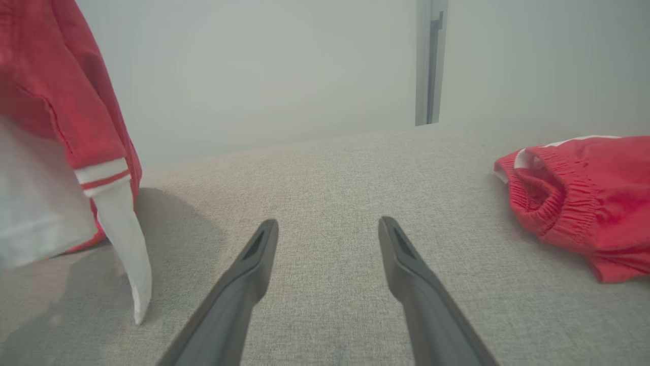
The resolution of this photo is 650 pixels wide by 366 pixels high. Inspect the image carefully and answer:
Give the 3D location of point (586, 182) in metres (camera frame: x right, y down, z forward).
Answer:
(0.182, 0.000, 0.168)

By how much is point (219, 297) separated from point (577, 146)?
10.74 inches

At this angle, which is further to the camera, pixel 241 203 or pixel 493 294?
pixel 241 203

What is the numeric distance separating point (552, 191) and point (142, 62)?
0.862 meters

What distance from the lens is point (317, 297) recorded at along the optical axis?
183 millimetres

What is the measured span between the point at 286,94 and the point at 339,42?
19.0 centimetres

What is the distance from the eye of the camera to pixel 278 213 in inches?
10.40

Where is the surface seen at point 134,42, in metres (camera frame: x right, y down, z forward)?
(-0.483, -0.355, 0.622)

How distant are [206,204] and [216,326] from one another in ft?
0.892

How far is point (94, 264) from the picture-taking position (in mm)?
253

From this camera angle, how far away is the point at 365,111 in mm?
698

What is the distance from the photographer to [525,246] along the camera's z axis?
7.31 inches

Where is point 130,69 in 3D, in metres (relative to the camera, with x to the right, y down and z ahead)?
(-0.523, -0.304, 0.662)

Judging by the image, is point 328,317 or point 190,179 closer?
point 328,317

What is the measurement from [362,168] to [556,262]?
0.655 ft

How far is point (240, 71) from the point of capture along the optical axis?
65.6 cm

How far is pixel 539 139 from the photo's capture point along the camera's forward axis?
0.302 meters

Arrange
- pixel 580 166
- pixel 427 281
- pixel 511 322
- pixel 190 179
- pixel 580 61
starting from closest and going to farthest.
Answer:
pixel 427 281, pixel 511 322, pixel 580 166, pixel 190 179, pixel 580 61

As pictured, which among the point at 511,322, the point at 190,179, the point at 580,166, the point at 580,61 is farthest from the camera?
the point at 580,61

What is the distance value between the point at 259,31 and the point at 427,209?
591 mm

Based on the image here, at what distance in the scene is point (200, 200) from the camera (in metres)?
0.317

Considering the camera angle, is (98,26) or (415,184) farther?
(98,26)

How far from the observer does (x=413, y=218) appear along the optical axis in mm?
228
